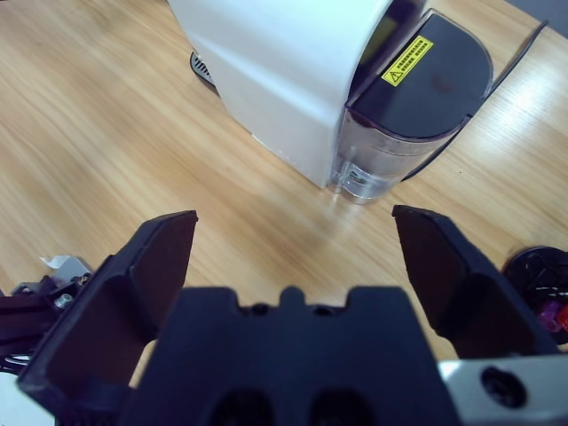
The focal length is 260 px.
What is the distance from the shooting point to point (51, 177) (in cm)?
36.8

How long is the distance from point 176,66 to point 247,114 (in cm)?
18.0

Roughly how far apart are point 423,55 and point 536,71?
32.4 centimetres

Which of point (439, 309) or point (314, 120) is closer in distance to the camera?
point (439, 309)

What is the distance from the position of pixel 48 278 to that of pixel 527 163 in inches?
24.55

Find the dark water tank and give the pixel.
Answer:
[418, 98]

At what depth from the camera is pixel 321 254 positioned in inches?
12.79

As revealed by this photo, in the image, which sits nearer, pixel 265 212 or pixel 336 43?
pixel 336 43

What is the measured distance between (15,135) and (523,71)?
2.466 ft

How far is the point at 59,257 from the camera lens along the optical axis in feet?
1.113

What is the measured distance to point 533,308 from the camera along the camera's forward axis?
11.00 inches

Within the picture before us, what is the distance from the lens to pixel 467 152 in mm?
340

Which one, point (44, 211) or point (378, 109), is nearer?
point (378, 109)

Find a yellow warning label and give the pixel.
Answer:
(406, 62)

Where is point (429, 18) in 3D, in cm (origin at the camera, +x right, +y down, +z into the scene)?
(10.1, -15.1, 18.8)

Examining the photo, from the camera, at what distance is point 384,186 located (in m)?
0.270

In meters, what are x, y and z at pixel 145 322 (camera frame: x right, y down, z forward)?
(-0.048, 0.032, 0.086)

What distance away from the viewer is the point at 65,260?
33.7 cm

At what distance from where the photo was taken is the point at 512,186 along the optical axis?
1.076ft

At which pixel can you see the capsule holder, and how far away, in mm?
(540, 276), 295 mm
